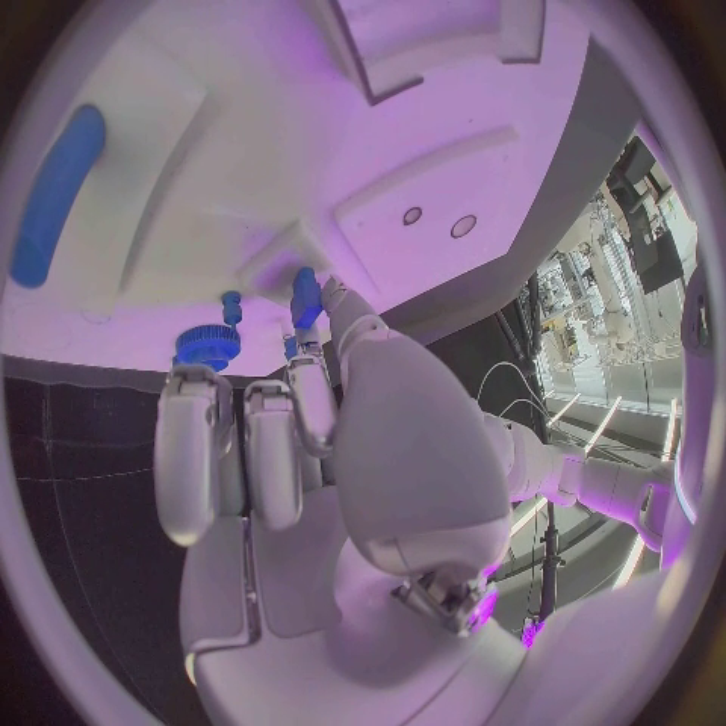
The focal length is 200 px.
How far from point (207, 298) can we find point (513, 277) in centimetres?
43.0

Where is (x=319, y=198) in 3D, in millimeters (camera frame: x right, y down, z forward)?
(-18, -66, 89)

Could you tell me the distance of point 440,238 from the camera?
5.27 inches

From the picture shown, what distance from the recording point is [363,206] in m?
0.094

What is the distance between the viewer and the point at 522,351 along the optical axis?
1.794 ft

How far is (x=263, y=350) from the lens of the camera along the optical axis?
0.235 metres

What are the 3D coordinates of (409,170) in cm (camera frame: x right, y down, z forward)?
(2.7, -7.8, 8.4)

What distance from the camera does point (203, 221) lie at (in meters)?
0.071

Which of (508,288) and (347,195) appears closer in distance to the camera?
(347,195)

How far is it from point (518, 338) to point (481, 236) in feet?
2.103

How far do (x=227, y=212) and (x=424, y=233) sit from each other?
0.120 metres

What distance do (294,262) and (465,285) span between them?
0.788 ft

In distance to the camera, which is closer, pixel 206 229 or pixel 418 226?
pixel 206 229

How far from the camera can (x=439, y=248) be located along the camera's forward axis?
0.147m

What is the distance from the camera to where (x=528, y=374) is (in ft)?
1.756

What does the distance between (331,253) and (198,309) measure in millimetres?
104

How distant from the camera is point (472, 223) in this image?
0.410 feet

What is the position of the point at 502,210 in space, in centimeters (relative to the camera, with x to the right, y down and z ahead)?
(11.8, -9.7, 12.1)

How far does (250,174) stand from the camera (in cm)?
6.4

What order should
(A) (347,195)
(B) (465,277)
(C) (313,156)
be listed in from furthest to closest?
1. (B) (465,277)
2. (A) (347,195)
3. (C) (313,156)

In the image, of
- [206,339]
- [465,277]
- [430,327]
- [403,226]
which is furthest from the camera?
[430,327]

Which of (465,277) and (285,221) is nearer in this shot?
(285,221)

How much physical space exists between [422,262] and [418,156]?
8.7 cm
